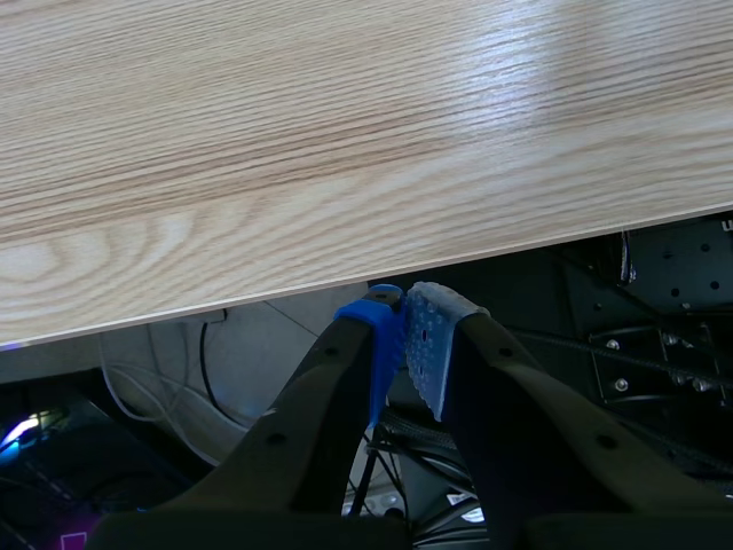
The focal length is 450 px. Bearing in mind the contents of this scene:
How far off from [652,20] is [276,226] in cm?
14.2

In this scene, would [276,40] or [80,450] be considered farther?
[80,450]

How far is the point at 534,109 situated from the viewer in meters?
0.148

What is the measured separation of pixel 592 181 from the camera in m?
0.145

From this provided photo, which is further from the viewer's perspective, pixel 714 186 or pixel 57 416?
pixel 57 416

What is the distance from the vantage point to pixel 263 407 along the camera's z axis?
33.87 inches

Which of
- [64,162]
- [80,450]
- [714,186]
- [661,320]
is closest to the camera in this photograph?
[714,186]

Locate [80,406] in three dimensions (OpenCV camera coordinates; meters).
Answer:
(-0.498, 0.211, 0.768)

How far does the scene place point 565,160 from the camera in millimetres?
146

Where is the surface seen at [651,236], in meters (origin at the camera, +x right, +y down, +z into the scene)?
(0.220, -0.037, 0.350)

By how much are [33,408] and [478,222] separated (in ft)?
2.995

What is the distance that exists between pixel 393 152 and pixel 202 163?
0.067 metres

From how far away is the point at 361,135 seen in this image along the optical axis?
15.3 cm

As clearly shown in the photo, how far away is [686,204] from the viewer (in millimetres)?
141

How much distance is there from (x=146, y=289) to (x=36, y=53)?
100 mm

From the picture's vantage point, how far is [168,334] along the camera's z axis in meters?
0.879

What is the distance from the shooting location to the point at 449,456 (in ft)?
1.145

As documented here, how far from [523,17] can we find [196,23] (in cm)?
11.5

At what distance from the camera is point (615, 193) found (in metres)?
0.144

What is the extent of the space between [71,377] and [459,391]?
2.943ft

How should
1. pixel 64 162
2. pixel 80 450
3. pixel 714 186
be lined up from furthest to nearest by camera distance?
pixel 80 450 → pixel 64 162 → pixel 714 186

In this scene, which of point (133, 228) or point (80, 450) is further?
point (80, 450)

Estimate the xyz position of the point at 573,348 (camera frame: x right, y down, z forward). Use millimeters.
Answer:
(161, 51, 356)
